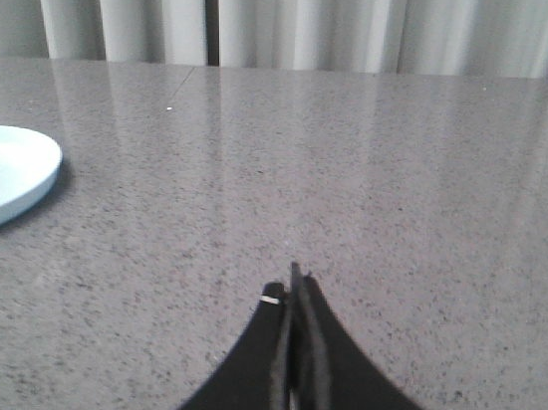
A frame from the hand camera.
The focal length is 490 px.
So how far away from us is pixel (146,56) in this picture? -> 0.772 m
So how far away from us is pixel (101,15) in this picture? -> 0.747 m
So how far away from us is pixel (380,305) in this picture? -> 0.284 m
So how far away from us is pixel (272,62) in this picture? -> 0.744 m
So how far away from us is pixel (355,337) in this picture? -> 0.261 m
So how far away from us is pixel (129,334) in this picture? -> 0.259 m
